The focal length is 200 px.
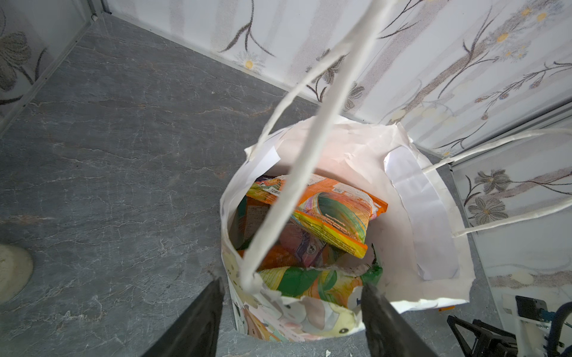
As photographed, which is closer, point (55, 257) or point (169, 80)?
point (55, 257)

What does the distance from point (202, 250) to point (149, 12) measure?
1.591 feet

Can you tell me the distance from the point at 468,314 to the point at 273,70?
2.619 ft

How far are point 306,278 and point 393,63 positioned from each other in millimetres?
562

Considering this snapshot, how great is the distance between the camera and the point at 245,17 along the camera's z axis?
43.7 cm

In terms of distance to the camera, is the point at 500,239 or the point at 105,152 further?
the point at 500,239

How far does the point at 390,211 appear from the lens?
26.1 cm

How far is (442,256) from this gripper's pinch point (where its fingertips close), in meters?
0.19

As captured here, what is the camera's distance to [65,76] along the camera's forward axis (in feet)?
1.07

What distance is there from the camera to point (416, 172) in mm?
226

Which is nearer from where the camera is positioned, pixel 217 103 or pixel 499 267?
pixel 217 103

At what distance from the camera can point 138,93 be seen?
0.36 metres

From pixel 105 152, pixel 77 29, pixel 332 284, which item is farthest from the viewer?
pixel 77 29

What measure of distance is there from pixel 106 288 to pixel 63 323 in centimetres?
4.4

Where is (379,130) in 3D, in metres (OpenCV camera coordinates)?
(0.092, -0.046, 0.213)

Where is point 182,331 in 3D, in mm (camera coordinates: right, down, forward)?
(-35, 47, 64)

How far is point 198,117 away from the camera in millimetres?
399

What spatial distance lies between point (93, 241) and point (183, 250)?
0.11 meters

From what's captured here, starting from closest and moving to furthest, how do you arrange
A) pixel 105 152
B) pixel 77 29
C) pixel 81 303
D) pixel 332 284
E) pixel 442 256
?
pixel 332 284
pixel 442 256
pixel 81 303
pixel 105 152
pixel 77 29

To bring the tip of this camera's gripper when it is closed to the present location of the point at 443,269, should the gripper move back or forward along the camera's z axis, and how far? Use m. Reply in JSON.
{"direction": "forward", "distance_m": 0.101}

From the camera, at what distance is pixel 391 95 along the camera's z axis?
0.60 meters

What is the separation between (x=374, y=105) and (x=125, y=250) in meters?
0.68

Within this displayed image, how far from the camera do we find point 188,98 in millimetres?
405

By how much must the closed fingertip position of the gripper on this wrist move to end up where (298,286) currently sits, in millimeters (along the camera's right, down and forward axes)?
(6, 33, 68)

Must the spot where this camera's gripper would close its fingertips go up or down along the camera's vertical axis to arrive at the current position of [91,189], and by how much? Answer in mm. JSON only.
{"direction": "up", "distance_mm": 33}

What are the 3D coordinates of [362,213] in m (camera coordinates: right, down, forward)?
(0.066, 0.033, 0.188)

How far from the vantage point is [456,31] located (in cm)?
45.5
